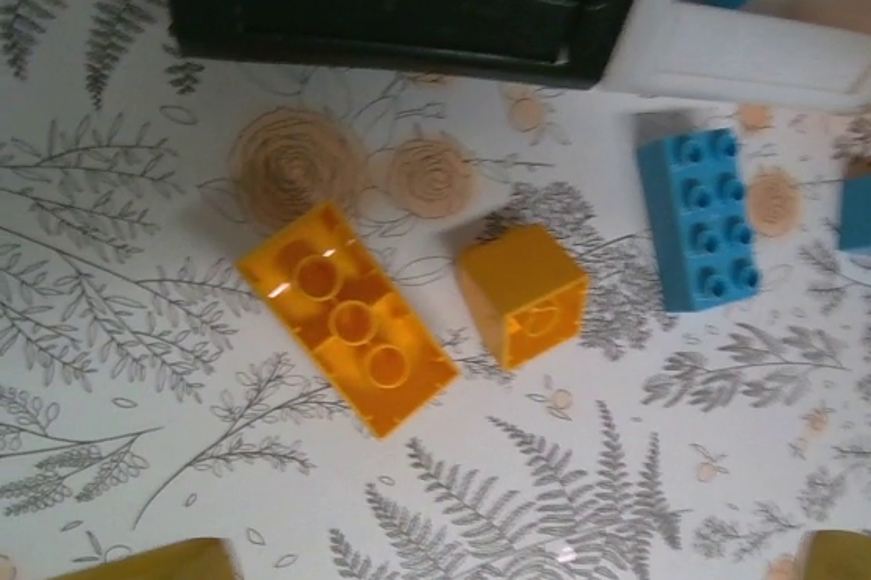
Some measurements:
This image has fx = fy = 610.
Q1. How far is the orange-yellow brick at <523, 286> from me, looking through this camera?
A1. 0.187 m

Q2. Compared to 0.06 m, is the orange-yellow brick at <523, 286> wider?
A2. no

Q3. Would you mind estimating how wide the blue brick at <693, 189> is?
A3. 0.034 m

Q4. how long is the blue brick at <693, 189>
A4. 0.062 m

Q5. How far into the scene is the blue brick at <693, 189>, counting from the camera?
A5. 0.213 m

